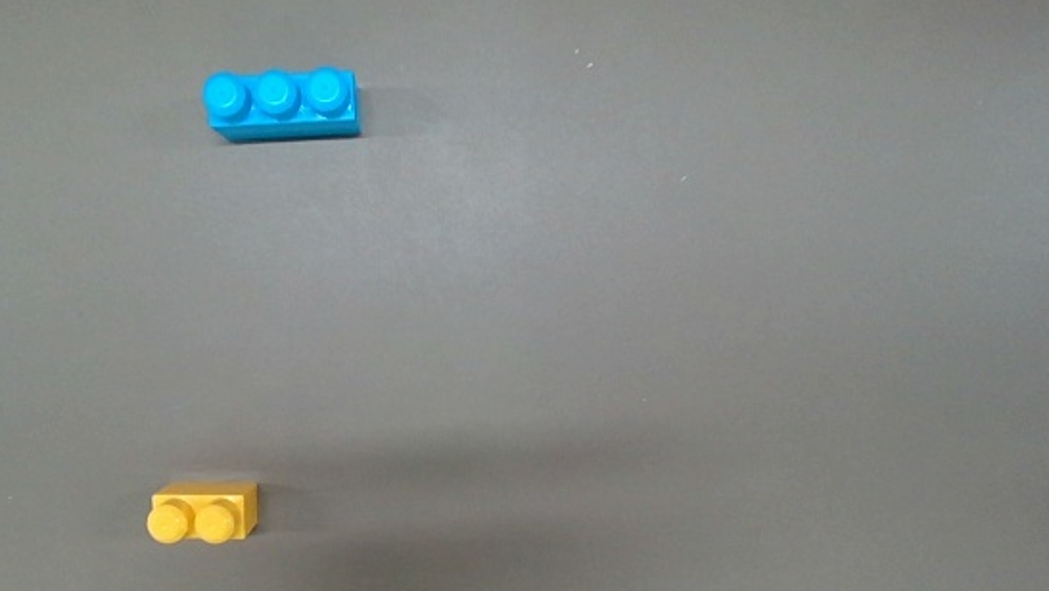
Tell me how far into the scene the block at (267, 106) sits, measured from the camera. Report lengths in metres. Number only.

0.461

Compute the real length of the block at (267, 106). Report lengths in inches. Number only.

3.7

